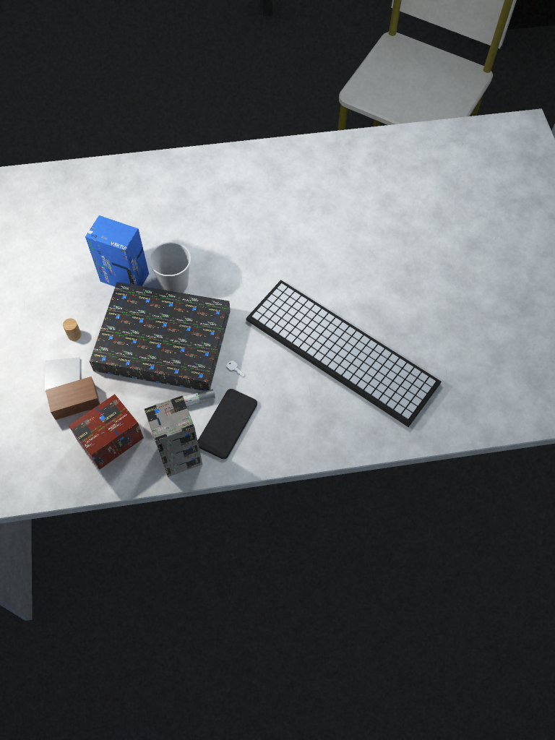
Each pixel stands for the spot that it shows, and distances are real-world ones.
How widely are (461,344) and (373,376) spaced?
22.3 centimetres

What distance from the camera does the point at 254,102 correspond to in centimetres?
332.5

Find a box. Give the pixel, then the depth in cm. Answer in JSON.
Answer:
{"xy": [174, 435], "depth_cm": 140.5}

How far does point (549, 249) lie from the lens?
1.842m

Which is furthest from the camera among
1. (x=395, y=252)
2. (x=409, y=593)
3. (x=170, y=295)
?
(x=409, y=593)

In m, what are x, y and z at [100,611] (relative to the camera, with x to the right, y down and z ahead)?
(-0.539, 0.734, 2.337)

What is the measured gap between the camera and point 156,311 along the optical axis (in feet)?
5.563

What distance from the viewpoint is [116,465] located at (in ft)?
5.175

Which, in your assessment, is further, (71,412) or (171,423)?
(71,412)

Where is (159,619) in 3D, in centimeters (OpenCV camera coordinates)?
(-35.7, 75.5, 232.8)

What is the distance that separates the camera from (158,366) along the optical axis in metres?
1.634

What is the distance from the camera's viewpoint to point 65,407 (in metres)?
1.592

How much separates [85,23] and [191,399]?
2.630 metres

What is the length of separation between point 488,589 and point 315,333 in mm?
1164

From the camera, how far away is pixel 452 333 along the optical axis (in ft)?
5.681

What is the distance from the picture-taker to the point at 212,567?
2.402 m

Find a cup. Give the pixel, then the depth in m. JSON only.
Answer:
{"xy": [170, 264], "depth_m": 1.776}

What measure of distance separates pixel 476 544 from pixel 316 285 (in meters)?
1.137

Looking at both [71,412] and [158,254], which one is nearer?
[71,412]
